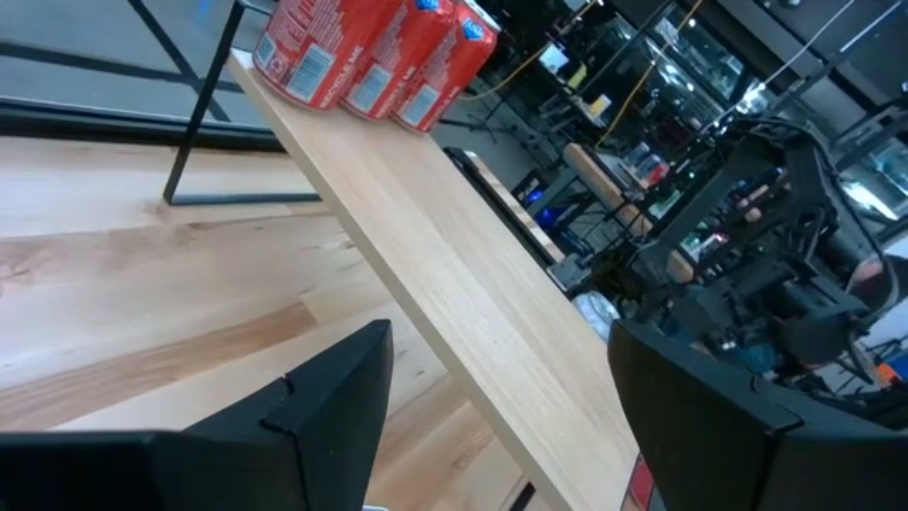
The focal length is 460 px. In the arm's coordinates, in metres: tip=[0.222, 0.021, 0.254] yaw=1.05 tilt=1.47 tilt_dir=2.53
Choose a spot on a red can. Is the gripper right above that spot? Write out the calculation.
Red can: pixel (319, 34)
Spot straight below the gripper: below the image
Gap right in the image: about -0.115 m
Gap up in the image: about 0.249 m
Image right, in the arm's axes = (cos(yaw), sin(yaw)) = (cos(1.05), sin(1.05)) = (0.498, 0.867)
Image up, in the arm's axes = (-sin(yaw), cos(yaw)) = (-0.867, 0.498)
Move = gap right * image right + gap up * image up = -0.115 * (0.498, 0.867) + 0.249 * (-0.867, 0.498) = (-0.273, 0.024) m
New position = tip + move = (0.222, 0.021) + (-0.273, 0.024) = (-0.051, 0.045) m
Length of the move = sqrt((-0.273)^2 + 0.024^2) = 0.274 m
Lined up (within 0.02 m)? 0.274 >= 0.02, so no
